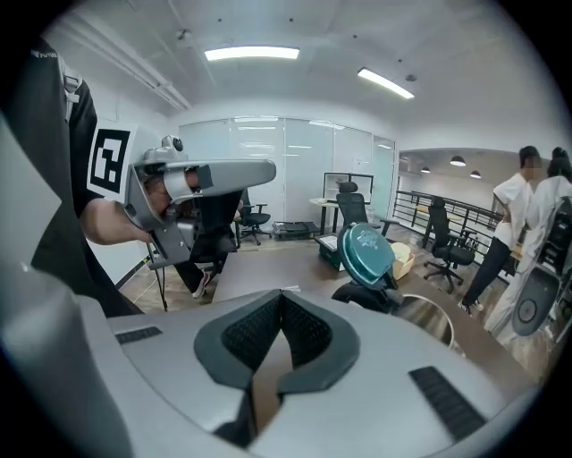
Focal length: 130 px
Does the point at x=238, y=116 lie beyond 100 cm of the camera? yes
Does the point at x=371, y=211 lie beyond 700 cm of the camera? no
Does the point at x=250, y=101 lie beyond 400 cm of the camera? no
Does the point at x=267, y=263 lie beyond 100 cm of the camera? no
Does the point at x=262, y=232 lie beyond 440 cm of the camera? no
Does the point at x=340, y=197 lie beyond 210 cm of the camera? no
